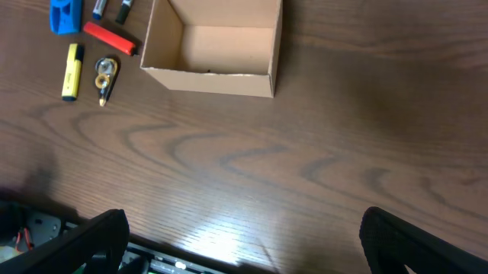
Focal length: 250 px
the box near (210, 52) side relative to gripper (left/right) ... left
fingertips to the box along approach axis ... 401 mm
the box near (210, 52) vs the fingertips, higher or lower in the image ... higher
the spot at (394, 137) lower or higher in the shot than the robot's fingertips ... higher
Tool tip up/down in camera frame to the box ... up
